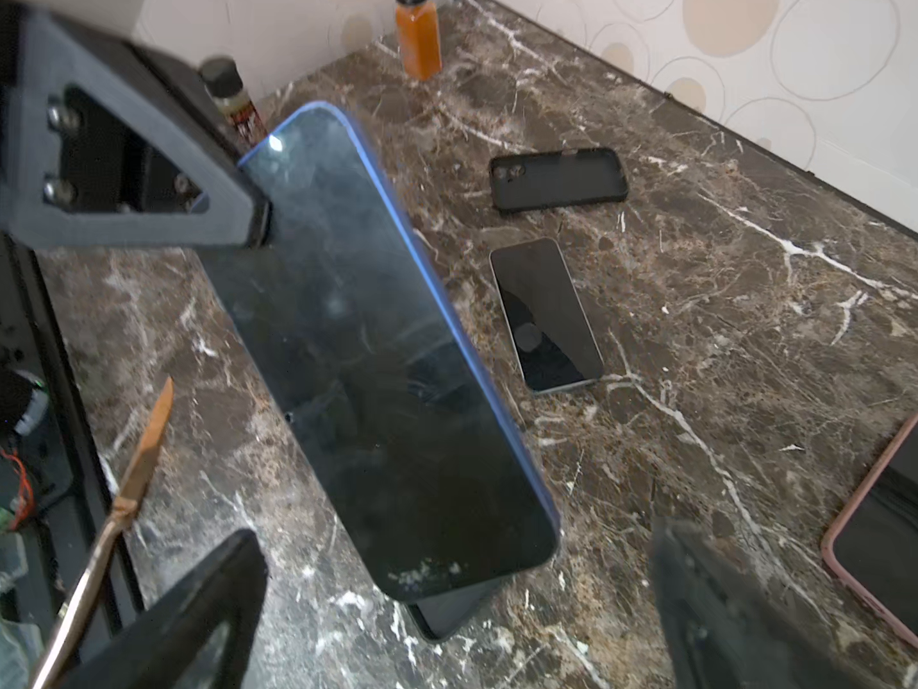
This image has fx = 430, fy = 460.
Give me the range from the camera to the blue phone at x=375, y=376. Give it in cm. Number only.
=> 13.2
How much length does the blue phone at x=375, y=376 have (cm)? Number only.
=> 14.4
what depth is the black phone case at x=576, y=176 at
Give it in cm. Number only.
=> 48.3
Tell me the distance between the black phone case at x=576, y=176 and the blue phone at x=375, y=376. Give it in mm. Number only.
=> 415
